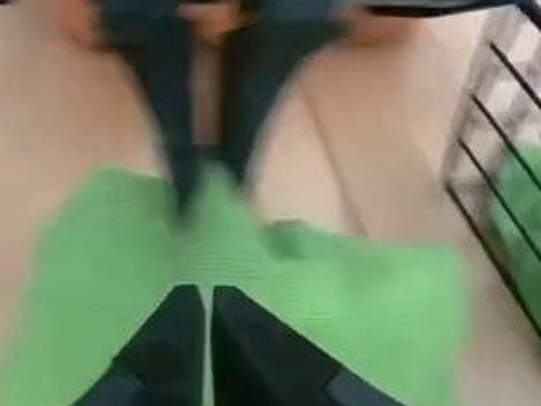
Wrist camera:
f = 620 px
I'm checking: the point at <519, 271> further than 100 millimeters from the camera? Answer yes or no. yes
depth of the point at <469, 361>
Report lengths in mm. The depth is 277 millimeters.
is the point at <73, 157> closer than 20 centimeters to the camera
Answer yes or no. no
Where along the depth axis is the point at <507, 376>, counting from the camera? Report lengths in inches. The point at <507, 376> sits about 10.9 inches away.
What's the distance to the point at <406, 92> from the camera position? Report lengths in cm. That's 37.9 centimeters.
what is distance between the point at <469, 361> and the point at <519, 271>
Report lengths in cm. They're about 4.7 centimeters apart.
